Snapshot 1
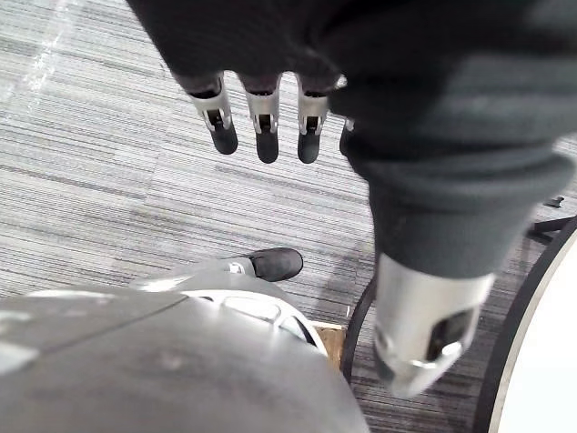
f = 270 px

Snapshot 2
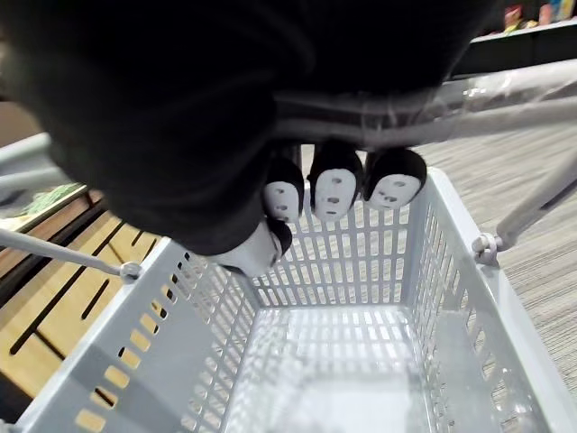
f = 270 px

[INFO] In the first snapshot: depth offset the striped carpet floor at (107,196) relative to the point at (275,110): 43.1 centimeters.
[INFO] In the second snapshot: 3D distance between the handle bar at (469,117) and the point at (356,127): 2.4 centimeters.
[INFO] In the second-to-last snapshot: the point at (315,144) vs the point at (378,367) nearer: The point at (378,367).
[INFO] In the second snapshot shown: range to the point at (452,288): 17.7 centimeters.
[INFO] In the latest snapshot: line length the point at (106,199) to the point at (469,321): 17.8 centimeters.
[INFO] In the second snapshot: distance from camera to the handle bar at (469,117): 6.1 centimeters.
